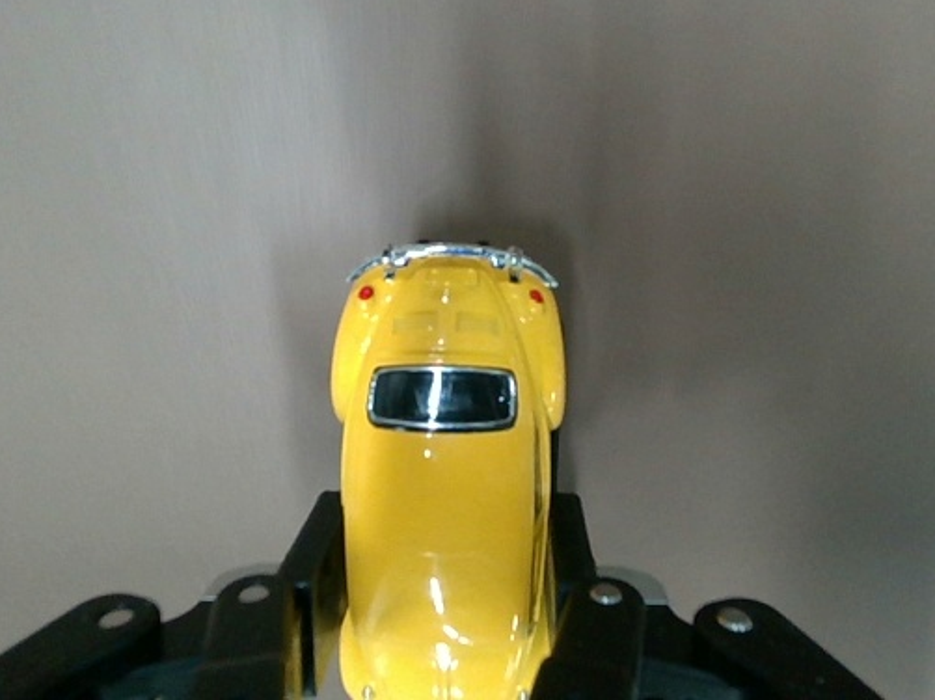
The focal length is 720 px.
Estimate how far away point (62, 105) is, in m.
0.17
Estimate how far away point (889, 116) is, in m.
0.18
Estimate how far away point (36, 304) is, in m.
0.18
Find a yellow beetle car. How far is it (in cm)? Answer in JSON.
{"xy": [447, 373], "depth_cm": 13.3}
